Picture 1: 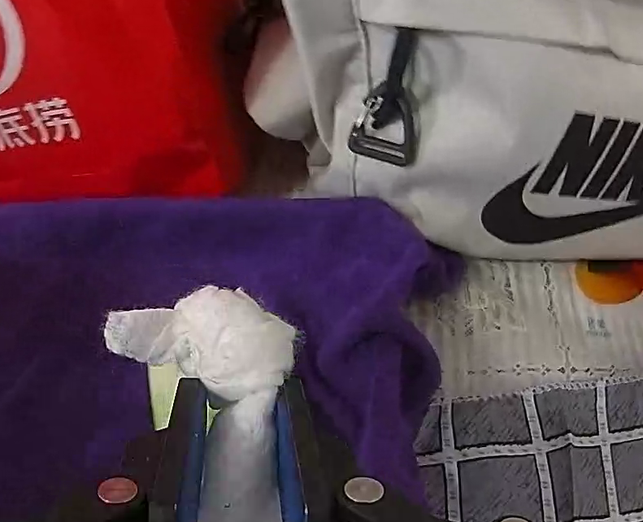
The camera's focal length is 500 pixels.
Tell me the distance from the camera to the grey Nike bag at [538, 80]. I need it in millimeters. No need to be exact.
188
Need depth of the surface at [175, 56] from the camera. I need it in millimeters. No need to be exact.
206
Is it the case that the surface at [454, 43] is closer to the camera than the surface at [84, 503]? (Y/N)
N
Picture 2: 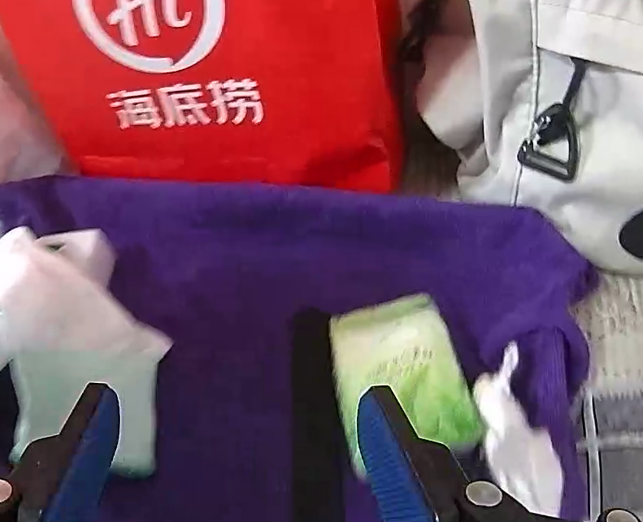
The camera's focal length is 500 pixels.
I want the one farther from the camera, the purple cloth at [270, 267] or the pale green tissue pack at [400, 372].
purple cloth
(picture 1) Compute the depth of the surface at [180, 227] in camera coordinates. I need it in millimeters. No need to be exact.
257
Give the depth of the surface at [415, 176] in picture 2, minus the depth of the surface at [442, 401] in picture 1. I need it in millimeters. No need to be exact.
119
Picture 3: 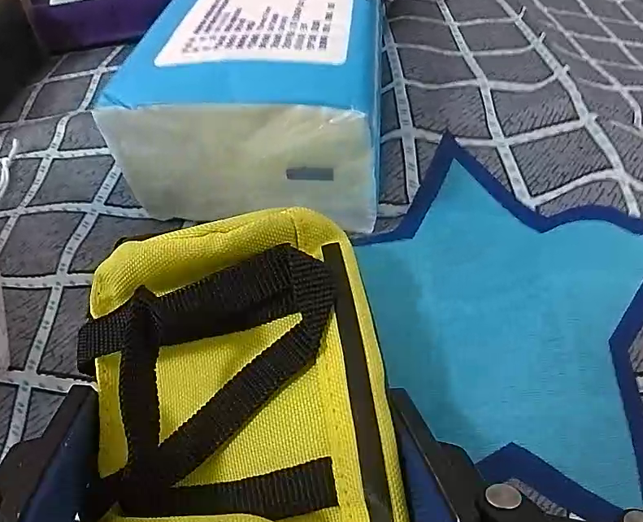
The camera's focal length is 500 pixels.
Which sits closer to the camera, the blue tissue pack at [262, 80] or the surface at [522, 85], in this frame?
blue tissue pack at [262, 80]
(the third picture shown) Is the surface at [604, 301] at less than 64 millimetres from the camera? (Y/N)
N
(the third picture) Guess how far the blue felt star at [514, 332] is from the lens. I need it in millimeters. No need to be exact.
142
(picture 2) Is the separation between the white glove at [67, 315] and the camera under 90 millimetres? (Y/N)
N
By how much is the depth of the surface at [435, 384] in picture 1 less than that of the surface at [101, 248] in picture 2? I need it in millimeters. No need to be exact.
79
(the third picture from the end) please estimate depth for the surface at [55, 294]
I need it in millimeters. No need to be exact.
260
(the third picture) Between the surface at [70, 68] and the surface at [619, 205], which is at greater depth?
surface at [70, 68]
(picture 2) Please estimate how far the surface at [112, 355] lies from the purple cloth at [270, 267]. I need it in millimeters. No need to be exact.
105
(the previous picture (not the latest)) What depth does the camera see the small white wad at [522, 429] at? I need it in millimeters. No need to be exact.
175
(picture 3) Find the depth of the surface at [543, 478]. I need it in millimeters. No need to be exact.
114
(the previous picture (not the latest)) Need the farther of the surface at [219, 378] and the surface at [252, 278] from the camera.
surface at [252, 278]
